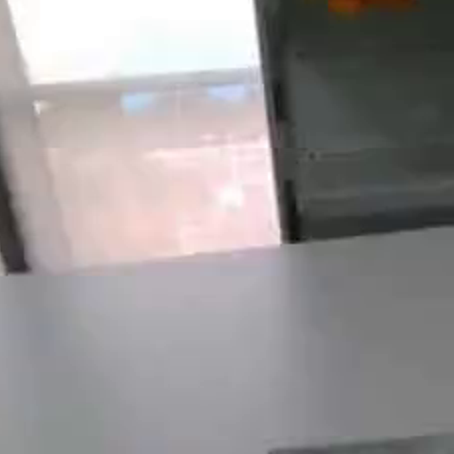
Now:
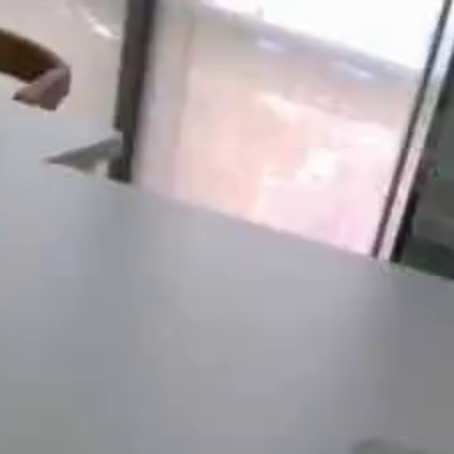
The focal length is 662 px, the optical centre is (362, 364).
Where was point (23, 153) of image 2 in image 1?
out of view
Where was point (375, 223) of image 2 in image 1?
[276, 225]
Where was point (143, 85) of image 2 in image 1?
[3, 186]
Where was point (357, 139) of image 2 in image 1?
[225, 153]
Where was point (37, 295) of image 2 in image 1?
out of view
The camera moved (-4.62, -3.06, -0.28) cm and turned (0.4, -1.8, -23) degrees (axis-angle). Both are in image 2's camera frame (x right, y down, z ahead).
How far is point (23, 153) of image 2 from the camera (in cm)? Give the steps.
In image 1: out of view, so can't triangulate
Estimated depth ≈ 59.0 cm
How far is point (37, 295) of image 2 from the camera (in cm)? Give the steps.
In image 1: out of view, so can't triangulate
Estimated depth ≈ 36.3 cm
